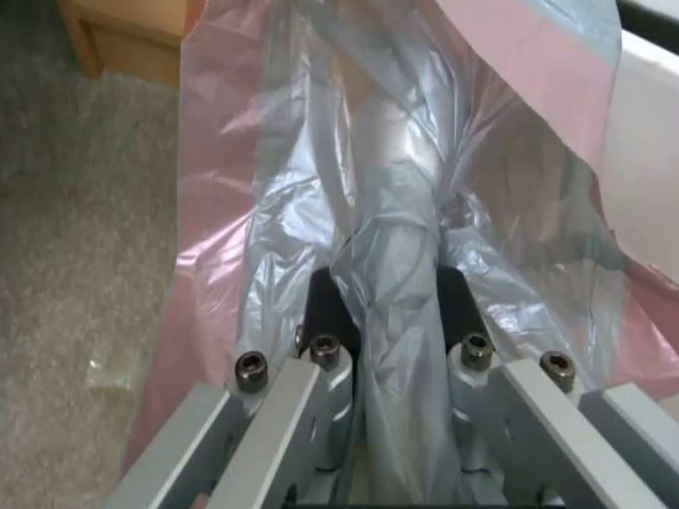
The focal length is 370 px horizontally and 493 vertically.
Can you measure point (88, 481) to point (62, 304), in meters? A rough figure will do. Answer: About 0.12 m, straight-line.
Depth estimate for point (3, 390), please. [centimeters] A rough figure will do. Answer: Around 31 cm.
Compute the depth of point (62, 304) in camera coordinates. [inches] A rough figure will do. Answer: That's 13 in.
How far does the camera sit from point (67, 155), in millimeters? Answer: Maybe 369 mm.
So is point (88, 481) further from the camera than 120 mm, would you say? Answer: Yes
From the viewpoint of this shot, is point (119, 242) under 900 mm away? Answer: Yes
